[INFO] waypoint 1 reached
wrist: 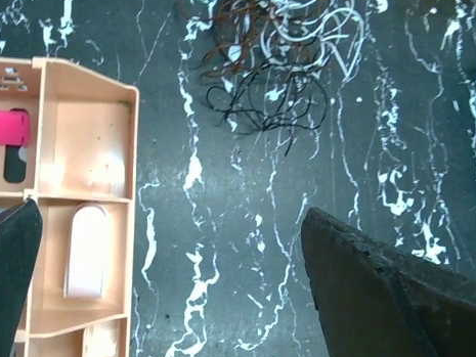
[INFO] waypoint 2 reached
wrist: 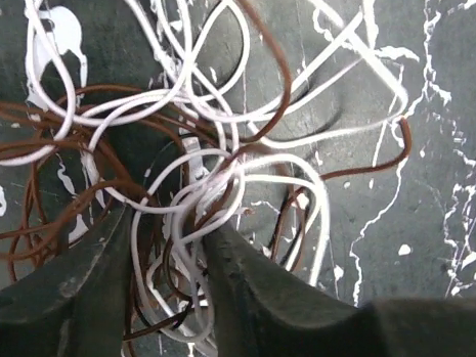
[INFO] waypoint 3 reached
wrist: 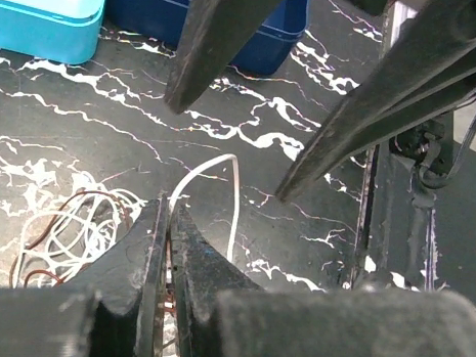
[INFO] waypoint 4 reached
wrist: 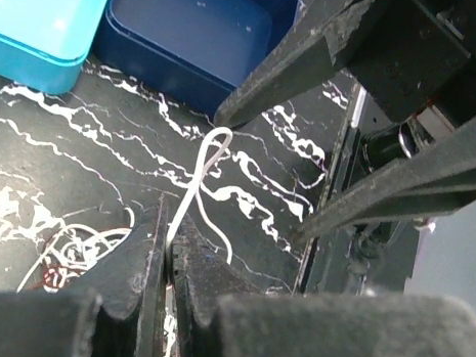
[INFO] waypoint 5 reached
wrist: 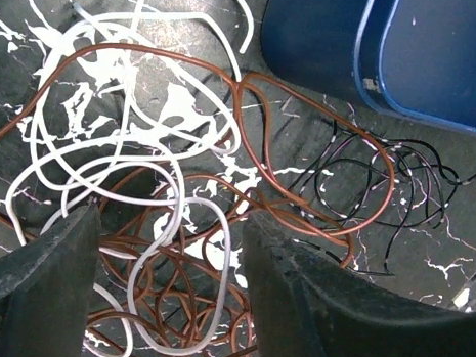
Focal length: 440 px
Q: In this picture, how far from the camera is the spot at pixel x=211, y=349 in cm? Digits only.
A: 22.8
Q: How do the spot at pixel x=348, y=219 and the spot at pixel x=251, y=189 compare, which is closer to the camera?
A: spot at pixel x=251, y=189
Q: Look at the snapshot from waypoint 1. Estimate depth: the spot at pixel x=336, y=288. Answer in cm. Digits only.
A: 12.3
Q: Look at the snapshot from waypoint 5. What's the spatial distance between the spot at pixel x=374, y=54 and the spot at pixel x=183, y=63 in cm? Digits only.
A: 6.8
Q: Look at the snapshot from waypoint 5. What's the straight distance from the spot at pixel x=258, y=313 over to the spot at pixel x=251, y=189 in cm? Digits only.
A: 9.1
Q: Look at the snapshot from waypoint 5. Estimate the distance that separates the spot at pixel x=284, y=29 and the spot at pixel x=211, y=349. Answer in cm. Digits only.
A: 15.8
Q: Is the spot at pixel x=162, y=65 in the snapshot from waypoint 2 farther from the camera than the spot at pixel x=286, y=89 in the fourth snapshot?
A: No.
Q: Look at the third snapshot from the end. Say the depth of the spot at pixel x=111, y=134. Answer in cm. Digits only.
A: 36.1
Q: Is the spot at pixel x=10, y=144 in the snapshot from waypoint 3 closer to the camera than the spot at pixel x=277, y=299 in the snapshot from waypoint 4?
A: No.
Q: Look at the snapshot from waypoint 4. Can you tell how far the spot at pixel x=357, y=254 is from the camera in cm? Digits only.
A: 50.4
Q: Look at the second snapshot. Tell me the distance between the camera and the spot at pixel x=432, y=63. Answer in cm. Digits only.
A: 15.4
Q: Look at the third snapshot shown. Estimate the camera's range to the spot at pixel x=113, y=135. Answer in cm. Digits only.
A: 36.0
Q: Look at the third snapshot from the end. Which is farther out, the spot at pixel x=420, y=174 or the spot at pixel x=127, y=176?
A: spot at pixel x=420, y=174
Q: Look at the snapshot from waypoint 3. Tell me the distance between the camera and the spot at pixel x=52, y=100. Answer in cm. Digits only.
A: 35.1
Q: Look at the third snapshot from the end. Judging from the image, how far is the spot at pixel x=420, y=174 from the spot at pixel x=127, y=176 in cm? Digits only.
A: 29.3
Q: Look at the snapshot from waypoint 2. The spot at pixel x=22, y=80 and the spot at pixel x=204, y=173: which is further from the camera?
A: spot at pixel x=204, y=173
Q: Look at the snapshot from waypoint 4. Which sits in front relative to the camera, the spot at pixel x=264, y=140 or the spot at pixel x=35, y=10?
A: spot at pixel x=35, y=10
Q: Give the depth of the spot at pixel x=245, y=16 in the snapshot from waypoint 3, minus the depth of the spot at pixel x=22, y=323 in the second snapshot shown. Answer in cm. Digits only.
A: 12.2
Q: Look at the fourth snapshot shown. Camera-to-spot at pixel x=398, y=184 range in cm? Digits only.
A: 15.8
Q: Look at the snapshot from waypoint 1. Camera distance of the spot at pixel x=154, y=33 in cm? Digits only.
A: 36.3
